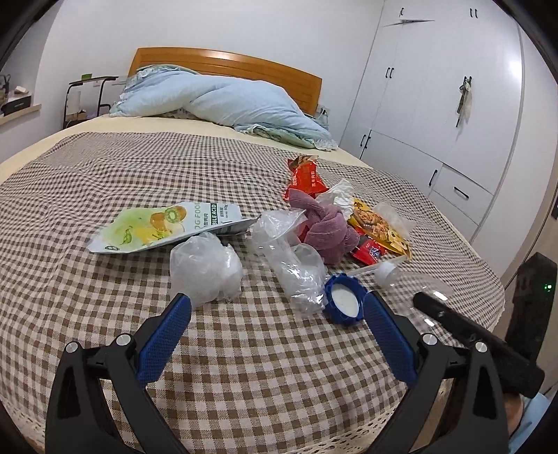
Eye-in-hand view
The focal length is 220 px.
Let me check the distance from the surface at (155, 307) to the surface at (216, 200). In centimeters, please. around 21.0 cm
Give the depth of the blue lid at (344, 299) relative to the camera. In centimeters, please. around 20.0 cm
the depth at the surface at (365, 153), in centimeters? around 177.4 cm
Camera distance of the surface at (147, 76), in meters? around 1.028 m
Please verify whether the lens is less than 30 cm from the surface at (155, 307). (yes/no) yes
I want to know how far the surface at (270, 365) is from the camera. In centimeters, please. around 13.5 cm
